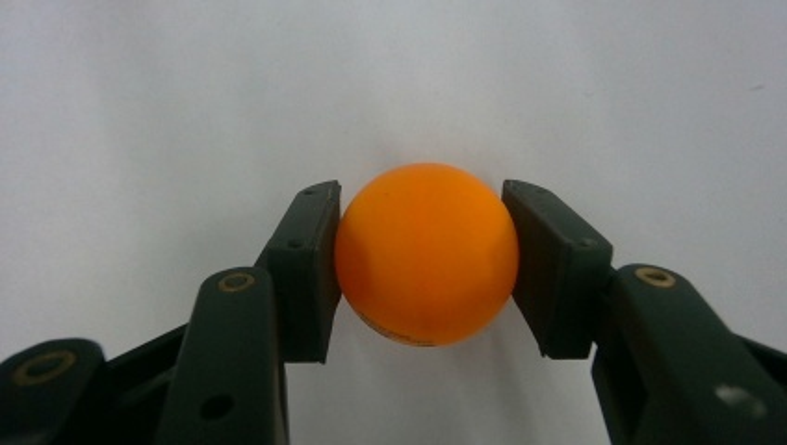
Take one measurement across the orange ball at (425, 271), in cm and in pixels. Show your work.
Actual size ≈ 4.0 cm
Endpoints: (425, 164), (425, 343)
Size in pixels = 343 - 164 = 179 px
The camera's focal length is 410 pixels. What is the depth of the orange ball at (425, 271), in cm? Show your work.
Distance = focal length * actual size / size in pixels = 410 * 4.0 / 179 = 9.2 cm
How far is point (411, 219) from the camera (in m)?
0.086
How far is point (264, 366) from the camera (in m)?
0.055
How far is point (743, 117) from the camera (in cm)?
11.2
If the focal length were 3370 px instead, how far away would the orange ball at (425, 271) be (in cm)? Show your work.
Distance = focal length * actual size / size in pixels = 3370 * 4.0 / 179 = 75.3 cm
